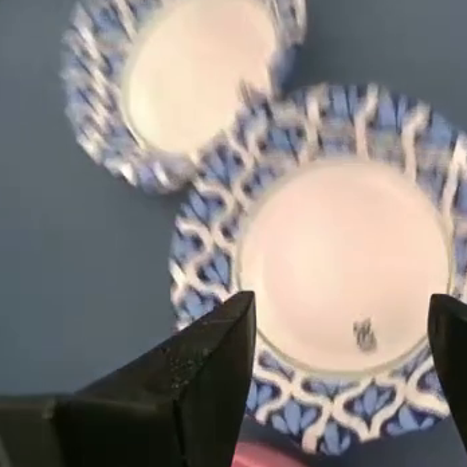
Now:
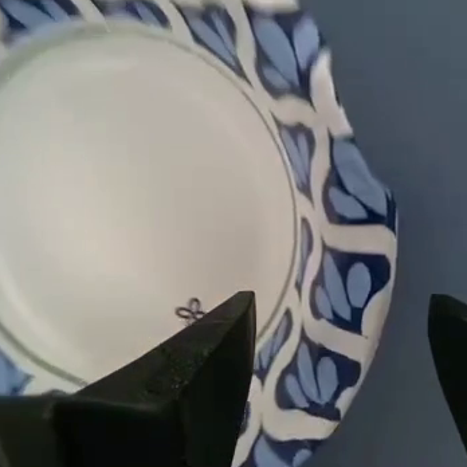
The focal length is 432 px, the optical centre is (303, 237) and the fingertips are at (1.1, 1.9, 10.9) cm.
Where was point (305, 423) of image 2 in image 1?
[434, 404]
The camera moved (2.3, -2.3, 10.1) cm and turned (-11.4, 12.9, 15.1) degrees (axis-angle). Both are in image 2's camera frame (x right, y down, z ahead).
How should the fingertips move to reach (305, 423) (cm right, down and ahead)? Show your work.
In image 1: (434, 404)
Lens distortion: small
With the camera's turn undone = (434, 404) rotated by (11.4, -12.9, -15.1) degrees = (354, 283)
Disparity in y = 283 - 423 = -140 px
Pixels from centre = 283 - 237 = 46 px
Depth = (focal length * move down - pixels from centre * move ahead) / disparity = (432 * (-2.3) - 46 * 10.1) / (-140) = (-993.6 - 464.6) / (-140) = -1458.2 / (-140) = 10.4 cm
Right of the camera = (x - centre x) * depth / focal length = (305 - 303) * 10.4 / 432 = 0.0 cm
Down from the camera = (y - centre y) * depth / focal length = (423 - 237) * 10.4 / 432 = 4.5 cm
From the fingertips = (right, down, depth) - fingertips = (0.0, 4.5, 10.4) - (1.1, 1.9, 10.9) = (-1.1, 2.6, -0.5) cm
Between the fingers? no
